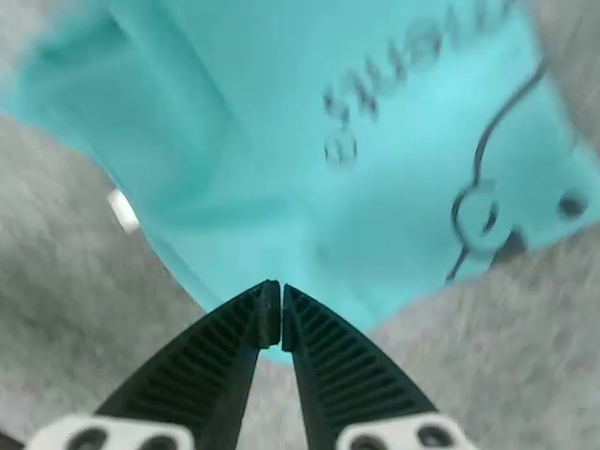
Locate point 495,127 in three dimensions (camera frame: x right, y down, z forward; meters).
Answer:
(0.076, -0.036, 0.164)

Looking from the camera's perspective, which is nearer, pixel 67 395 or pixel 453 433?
pixel 453 433

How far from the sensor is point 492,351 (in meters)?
0.21

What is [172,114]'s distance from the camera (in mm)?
165

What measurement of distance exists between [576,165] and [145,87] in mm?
170

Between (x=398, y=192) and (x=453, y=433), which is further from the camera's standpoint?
(x=398, y=192)

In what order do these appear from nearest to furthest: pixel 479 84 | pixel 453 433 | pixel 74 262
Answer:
pixel 453 433 → pixel 479 84 → pixel 74 262

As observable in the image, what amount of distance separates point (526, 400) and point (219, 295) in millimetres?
170

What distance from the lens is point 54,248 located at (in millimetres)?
191

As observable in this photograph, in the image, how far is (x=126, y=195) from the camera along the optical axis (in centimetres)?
18.0

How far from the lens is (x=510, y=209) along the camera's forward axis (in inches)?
7.00

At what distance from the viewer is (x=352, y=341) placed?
10.4 centimetres

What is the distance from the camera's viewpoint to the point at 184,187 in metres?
0.18

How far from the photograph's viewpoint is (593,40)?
0.15 metres

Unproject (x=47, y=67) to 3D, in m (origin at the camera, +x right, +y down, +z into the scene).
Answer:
(-0.092, -0.057, 0.158)

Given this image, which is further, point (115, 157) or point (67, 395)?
point (67, 395)

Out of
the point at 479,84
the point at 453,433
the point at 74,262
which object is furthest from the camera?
the point at 74,262

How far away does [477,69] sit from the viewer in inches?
6.12

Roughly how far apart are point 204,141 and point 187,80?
2.3 centimetres

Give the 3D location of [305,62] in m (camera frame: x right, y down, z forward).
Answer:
(0.003, -0.059, 0.156)

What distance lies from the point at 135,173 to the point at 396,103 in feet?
0.35

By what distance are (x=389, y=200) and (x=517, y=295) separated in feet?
0.26

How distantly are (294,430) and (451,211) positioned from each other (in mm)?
149
